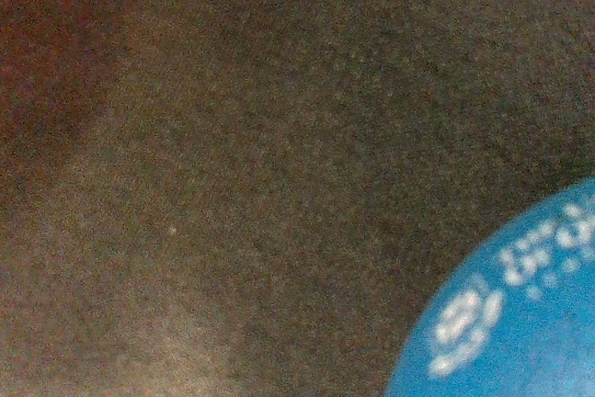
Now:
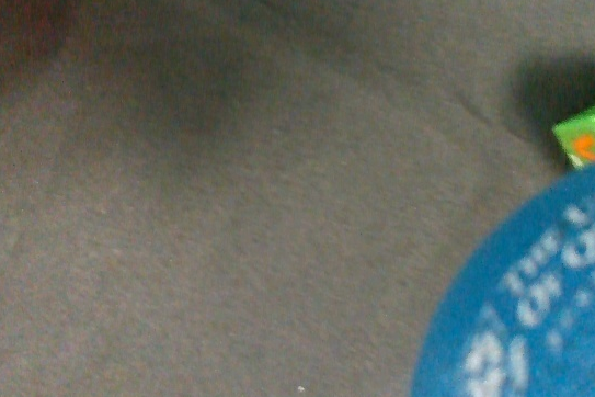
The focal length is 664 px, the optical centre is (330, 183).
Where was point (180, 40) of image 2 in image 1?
[432, 95]
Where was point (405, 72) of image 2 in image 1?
out of view
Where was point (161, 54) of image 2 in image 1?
[379, 135]
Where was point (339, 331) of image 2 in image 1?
out of view
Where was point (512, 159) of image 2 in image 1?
out of view
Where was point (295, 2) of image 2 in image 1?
out of view
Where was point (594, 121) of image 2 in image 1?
out of view
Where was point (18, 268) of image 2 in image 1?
out of view
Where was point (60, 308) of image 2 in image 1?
out of view
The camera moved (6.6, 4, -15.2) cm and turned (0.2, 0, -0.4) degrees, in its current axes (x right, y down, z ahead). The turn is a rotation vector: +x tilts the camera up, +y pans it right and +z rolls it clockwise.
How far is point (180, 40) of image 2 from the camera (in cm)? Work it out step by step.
Same point in image 1: (432, 95)
Lens distortion: small
Without the rotation = (432, 95) rotated by (-0.2, 0, 0.4) degrees = (433, 98)
Shift in x = 433 − 180 = 253 px
Pixels from centre = 433 − 330 = 103 px
Depth = (focal length × move right − pixels from centre × move ahead) ÷ shift = (664 × 6.6 − 103 × (-15.2)) ÷ 253 = (4382.4 − (-1565.6)) ÷ 253 = 5948 ÷ 253 = 23.5 cm
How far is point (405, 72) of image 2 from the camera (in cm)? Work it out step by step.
Same point in image 1: out of view, so can't triangulate
Depth ≈ 23.5 cm
